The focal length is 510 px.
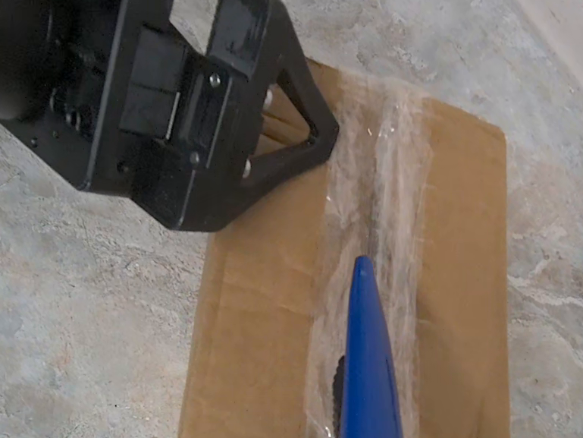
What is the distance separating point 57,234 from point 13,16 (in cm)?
21.2

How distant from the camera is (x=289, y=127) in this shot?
219 millimetres

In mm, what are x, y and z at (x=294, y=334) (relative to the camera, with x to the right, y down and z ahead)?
(2, 41, 187)

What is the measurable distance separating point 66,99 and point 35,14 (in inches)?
0.81

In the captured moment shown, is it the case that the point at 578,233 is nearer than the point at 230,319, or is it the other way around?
the point at 230,319

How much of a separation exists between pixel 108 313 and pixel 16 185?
3.68 inches

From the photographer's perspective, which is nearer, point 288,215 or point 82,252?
point 288,215

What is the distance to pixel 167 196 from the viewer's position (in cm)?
16.5

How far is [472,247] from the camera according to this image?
0.713 ft

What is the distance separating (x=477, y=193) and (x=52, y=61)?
0.166 meters

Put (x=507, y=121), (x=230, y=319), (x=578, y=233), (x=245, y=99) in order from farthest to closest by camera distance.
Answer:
(x=507, y=121)
(x=578, y=233)
(x=230, y=319)
(x=245, y=99)

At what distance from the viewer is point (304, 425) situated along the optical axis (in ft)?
0.570

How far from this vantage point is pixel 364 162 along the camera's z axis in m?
0.222

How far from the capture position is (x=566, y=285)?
1.361 feet

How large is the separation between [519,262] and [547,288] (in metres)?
0.033

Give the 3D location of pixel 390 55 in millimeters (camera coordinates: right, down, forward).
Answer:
(89, -128, 467)

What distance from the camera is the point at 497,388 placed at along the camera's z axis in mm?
194

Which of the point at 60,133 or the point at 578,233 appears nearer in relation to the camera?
the point at 60,133

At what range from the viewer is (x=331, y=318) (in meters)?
0.191

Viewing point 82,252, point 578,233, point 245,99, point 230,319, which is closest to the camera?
point 245,99

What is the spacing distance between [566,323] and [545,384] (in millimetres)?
57

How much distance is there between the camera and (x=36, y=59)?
16.2 centimetres

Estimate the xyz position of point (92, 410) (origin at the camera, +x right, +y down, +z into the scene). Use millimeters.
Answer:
(-114, 106, 304)
